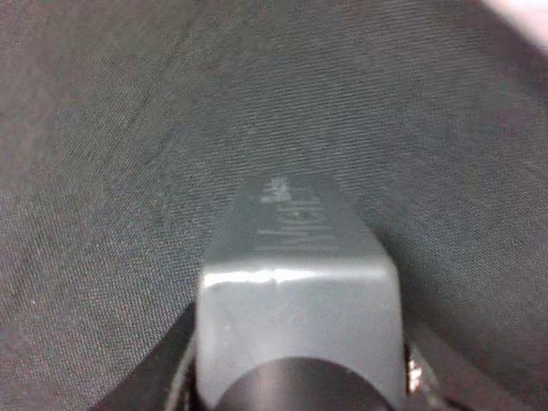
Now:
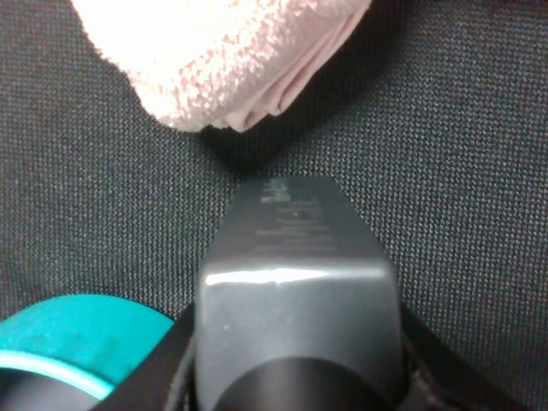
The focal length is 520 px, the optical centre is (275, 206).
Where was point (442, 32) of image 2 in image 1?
out of view
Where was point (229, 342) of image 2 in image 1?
moved
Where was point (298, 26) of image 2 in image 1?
out of view
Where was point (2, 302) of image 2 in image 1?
out of view
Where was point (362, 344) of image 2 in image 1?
moved
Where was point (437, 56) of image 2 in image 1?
out of view
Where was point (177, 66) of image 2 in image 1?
out of view
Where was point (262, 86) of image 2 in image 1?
out of view
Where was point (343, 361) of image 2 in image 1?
moved
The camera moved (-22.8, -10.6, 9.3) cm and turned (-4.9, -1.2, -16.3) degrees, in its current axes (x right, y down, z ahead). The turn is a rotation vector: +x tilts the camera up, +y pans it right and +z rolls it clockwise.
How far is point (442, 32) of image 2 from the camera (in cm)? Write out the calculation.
Same point in image 1: out of view, so can't triangulate
Depth ≈ 17.3 cm
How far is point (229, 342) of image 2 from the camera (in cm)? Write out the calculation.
Same point in image 1: it moved, so can't triangulate
Depth ≈ 8.6 cm
